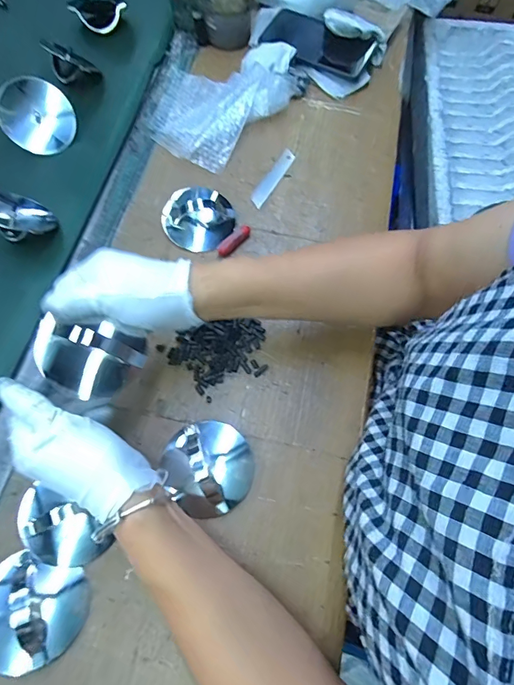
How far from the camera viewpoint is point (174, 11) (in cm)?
60.1

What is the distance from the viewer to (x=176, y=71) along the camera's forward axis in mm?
594

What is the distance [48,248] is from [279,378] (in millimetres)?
307

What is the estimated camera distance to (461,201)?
0.646 metres

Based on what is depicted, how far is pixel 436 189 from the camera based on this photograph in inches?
24.27

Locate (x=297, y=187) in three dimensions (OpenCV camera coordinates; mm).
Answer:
(52, -199, 525)

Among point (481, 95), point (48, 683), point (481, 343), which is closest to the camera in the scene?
point (481, 343)

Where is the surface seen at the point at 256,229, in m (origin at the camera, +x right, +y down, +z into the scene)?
(-0.001, -0.135, 0.493)

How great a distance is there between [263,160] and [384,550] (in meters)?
0.475

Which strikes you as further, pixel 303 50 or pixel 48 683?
pixel 303 50

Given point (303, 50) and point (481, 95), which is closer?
point (303, 50)

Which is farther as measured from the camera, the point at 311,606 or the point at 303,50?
the point at 303,50

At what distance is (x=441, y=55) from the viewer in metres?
0.770

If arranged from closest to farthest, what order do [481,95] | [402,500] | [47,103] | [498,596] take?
1. [498,596]
2. [402,500]
3. [47,103]
4. [481,95]

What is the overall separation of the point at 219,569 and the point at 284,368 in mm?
198

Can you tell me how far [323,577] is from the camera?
357 millimetres

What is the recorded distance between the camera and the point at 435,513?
197mm

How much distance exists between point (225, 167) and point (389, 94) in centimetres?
28.2

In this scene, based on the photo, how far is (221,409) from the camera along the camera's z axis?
1.328 feet

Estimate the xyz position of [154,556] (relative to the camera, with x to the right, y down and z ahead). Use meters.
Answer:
(-0.070, 0.146, 0.279)

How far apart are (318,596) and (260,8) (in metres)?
0.793

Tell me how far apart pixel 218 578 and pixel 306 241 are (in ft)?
1.190

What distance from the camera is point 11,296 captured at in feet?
1.482
